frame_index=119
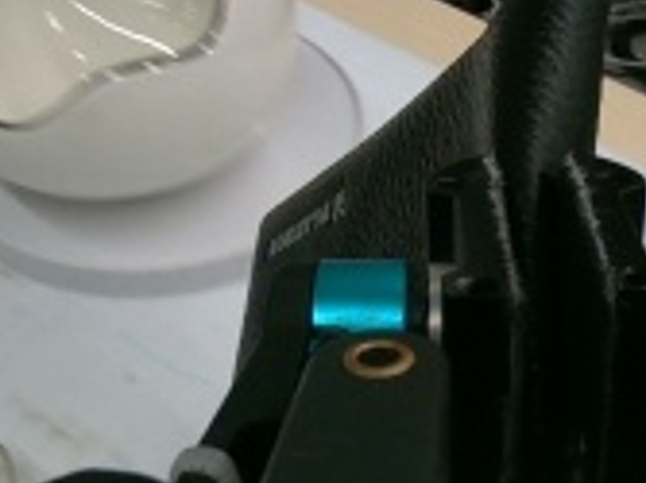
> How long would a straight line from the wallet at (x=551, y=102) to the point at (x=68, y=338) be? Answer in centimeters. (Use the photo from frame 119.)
21.9 centimetres
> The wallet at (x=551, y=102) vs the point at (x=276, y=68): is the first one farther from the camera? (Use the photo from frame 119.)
nope
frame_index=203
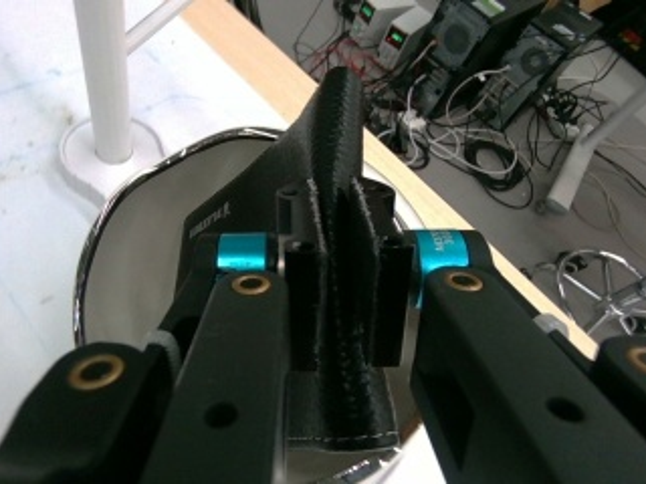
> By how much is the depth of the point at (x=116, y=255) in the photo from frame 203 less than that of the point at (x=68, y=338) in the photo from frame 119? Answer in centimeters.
15.5 centimetres
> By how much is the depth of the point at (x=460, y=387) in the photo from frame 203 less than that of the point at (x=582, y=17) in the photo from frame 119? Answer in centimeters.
8.6 centimetres
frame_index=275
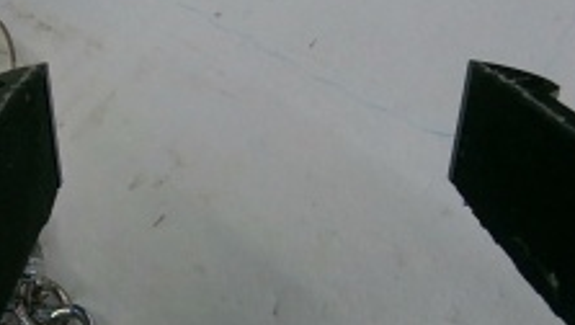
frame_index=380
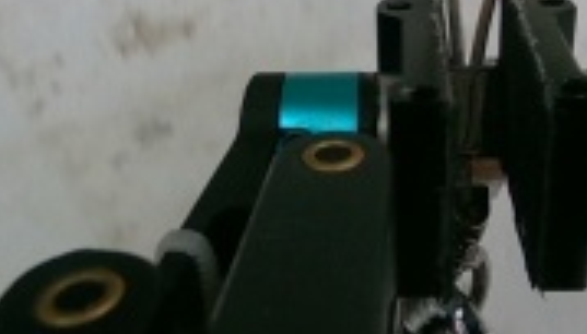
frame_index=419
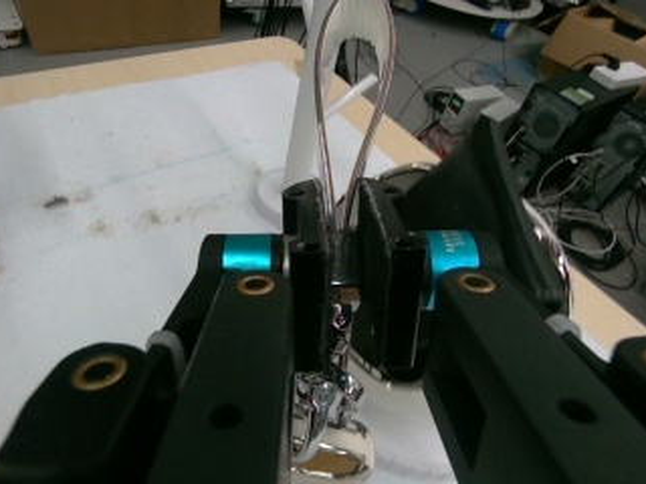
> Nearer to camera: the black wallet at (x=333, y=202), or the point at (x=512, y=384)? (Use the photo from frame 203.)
the point at (x=512, y=384)
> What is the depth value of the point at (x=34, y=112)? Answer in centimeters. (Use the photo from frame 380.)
18.2 centimetres
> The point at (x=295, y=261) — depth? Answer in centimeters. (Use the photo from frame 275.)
16.2 centimetres
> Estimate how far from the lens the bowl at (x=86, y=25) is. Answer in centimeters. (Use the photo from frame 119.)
33.5 centimetres
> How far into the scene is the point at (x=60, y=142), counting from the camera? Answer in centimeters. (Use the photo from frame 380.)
17.7 centimetres
